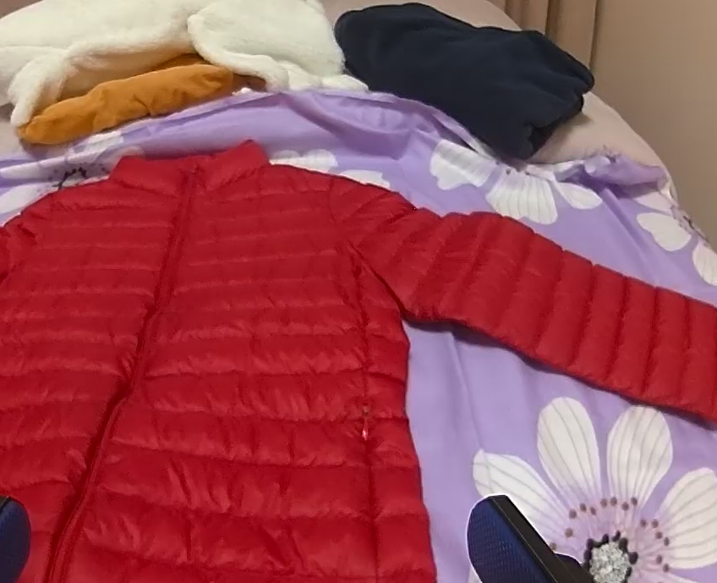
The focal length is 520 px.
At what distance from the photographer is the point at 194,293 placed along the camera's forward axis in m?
0.41

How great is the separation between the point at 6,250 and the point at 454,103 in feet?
1.76

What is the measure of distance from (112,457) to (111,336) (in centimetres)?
11.7

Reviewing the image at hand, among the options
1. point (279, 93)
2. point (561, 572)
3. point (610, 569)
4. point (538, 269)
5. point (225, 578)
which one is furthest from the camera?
point (279, 93)

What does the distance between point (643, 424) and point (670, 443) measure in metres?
0.03

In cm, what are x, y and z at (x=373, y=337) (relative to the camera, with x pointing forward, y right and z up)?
(38.1, 1.1, -3.3)

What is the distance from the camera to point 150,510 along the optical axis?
260 millimetres

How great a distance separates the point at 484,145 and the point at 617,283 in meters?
0.24

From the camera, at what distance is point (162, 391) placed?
33.4 cm

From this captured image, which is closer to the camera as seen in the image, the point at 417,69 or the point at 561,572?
the point at 561,572

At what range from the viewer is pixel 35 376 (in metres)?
0.33

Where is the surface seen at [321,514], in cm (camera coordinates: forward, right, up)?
(27.8, -1.8, -12.6)

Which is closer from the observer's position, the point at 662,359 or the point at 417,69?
the point at 662,359

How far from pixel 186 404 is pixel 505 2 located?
1414mm

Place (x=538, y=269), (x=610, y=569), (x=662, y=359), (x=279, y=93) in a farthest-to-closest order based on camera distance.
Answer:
1. (x=279, y=93)
2. (x=538, y=269)
3. (x=662, y=359)
4. (x=610, y=569)

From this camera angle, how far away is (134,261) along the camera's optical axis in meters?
0.45

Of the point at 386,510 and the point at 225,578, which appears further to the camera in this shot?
the point at 386,510

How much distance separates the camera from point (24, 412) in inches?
12.00

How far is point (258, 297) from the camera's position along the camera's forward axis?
407 millimetres

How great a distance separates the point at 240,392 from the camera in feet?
1.11

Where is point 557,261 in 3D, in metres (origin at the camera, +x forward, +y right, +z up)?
(0.463, 0.187, 0.031)

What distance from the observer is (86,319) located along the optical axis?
383 millimetres

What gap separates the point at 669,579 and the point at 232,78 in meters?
0.67
